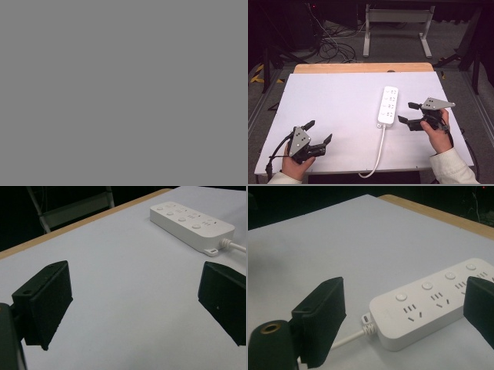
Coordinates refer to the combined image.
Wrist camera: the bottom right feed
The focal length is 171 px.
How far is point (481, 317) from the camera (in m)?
0.086
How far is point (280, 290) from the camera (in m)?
0.291
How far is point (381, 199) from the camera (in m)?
0.637
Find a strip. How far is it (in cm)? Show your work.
Pixel: (439, 299)
Edge pixels: (430, 275), (449, 322)
Apparent size = √((449 - 430)² + (322 - 275)²) = 51 px
Real size ≈ 7.0 cm
Depth = focal length × real size / apparent size = 171 × 7.0 / 51 = 23.5 cm
